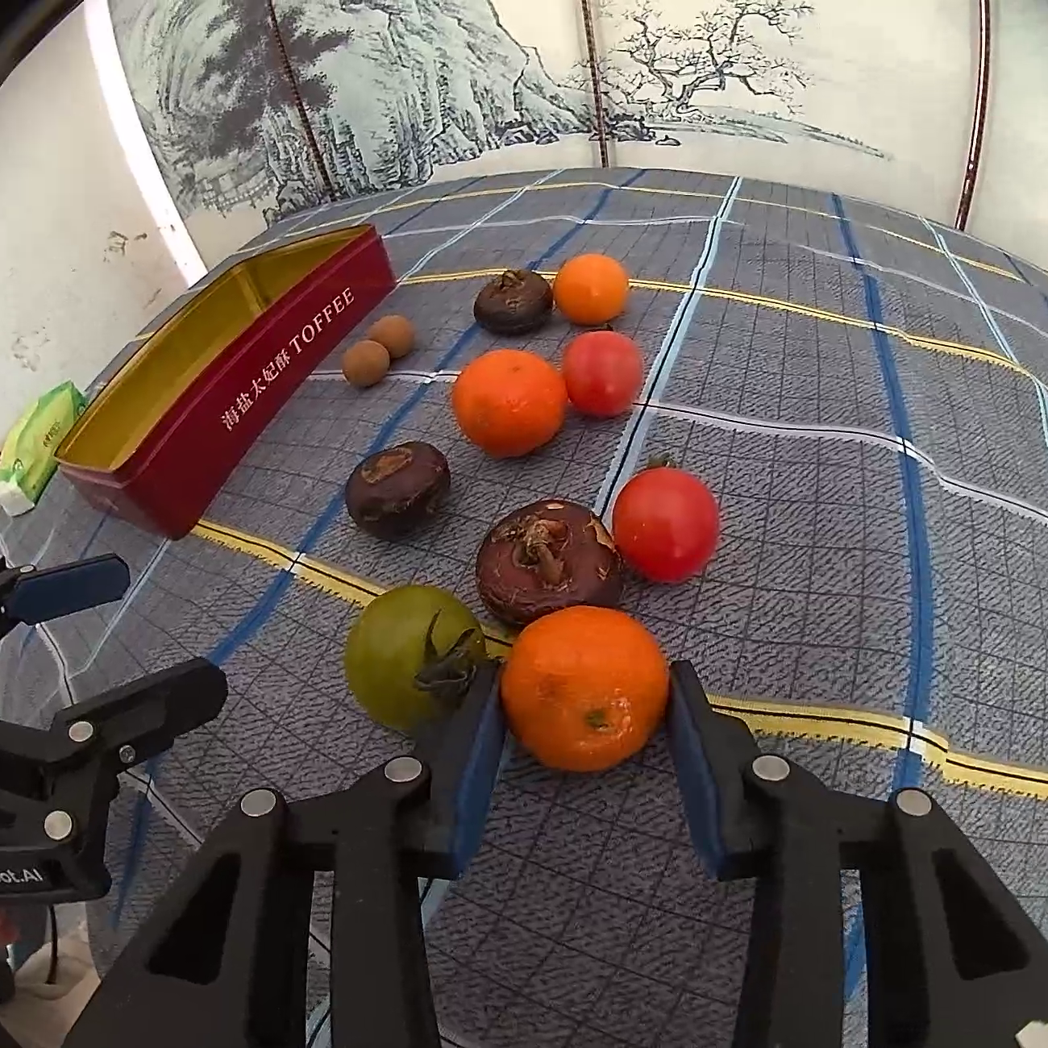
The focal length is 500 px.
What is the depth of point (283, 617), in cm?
15.2
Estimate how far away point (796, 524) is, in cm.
15.1
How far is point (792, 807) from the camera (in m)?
0.065
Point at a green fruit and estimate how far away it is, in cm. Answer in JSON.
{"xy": [414, 646], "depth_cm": 10.9}
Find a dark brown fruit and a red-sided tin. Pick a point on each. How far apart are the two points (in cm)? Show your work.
Dark brown fruit: at (548, 558), depth ≈ 12.4 cm
Red-sided tin: at (164, 434), depth ≈ 16.0 cm
Offset in the image plane ≈ 18.9 cm
Depth offset = 16.0 − 12.4 = 3.6 cm
Straight-line distance = √(offset in the image plane² + depth offset²) = √(18.9² + 3.6²) = 19.2 cm
